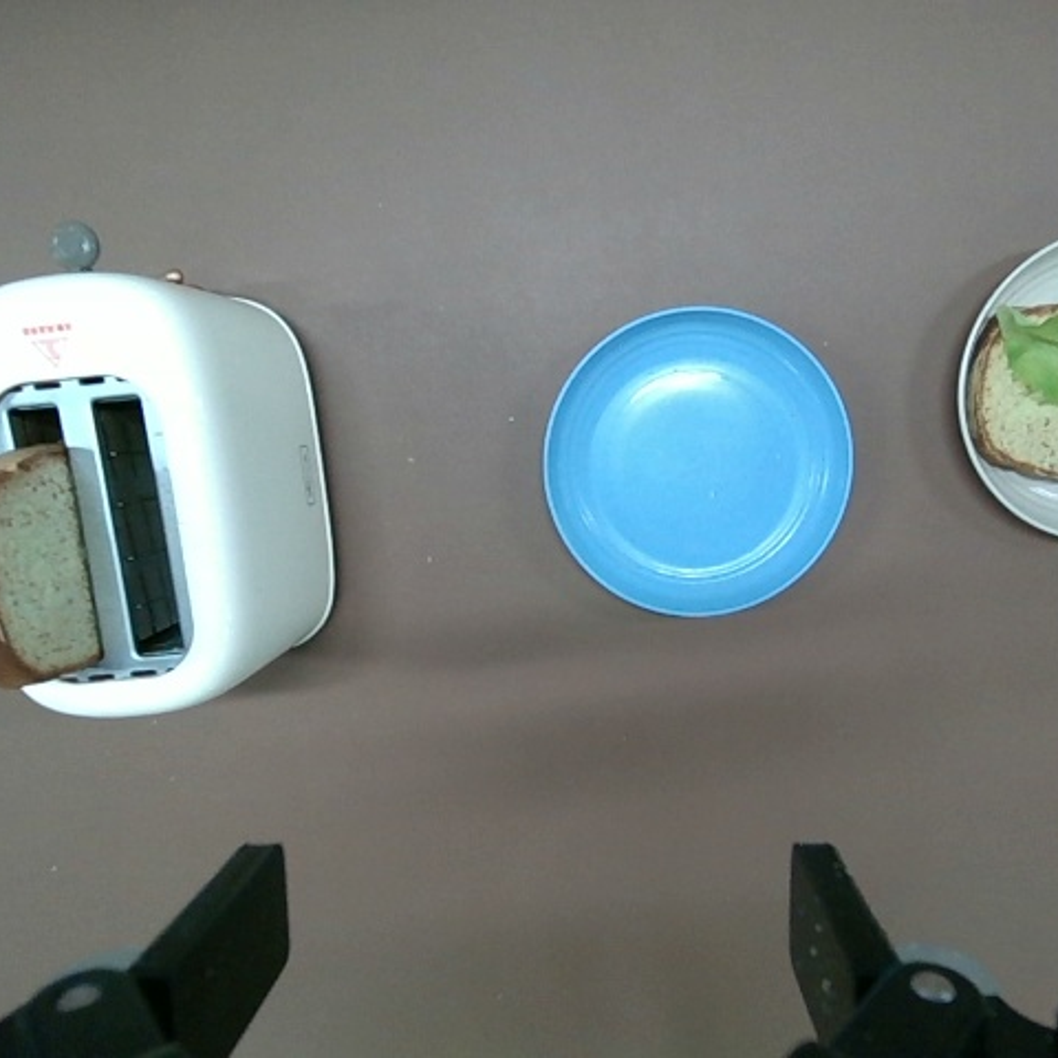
- To move the toaster toward the frame edge it is already nearest, should the wrist yaw right or left?
- Right
- A card covers exactly one half of the image, right or left. Which half must it be if the toaster is hidden?
- Left
